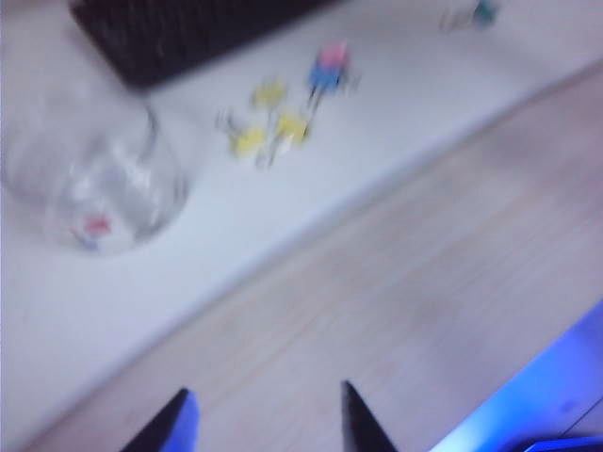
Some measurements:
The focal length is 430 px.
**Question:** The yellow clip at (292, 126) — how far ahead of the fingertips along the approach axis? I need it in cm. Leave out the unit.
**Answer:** 26.8

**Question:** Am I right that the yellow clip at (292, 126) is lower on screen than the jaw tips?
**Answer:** no

